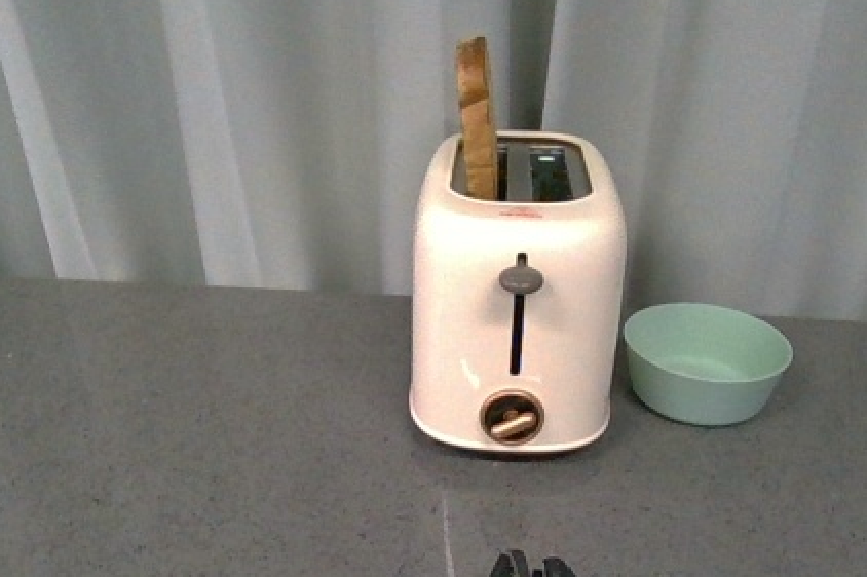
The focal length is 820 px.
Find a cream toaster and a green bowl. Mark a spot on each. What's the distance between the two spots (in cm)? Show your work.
Cream toaster: at (518, 278), depth ≈ 44.2 cm
Green bowl: at (728, 354), depth ≈ 64.5 cm
Gap across the image ≈ 18.4 cm
Depth gap = 64.5 − 44.2 = 20.3 cm
Distance = √(gap across the image² + depth gap²) = √(18.4² + 20.3²) = 27.4 cm
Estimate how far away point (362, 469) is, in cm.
53.3
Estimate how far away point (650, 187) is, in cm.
70.9
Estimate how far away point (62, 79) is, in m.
0.669
